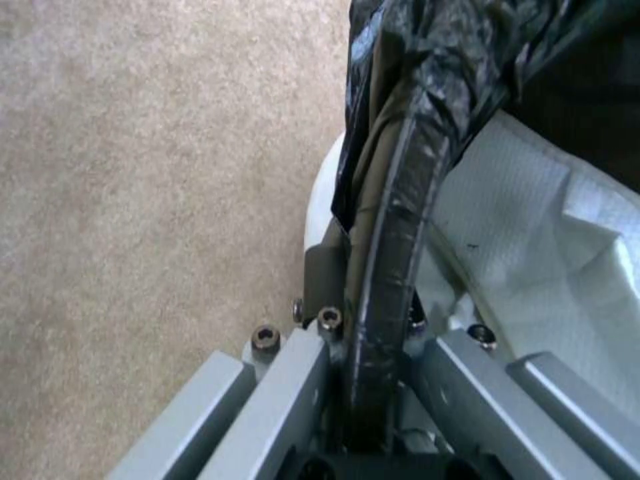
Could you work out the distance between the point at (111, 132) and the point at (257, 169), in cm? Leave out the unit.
15.2
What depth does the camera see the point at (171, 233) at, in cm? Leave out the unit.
33.3
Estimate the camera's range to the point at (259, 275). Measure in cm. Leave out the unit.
34.6
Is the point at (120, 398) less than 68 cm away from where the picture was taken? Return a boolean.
true
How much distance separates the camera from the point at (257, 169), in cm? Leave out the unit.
36.9
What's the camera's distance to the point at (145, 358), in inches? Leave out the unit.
12.0
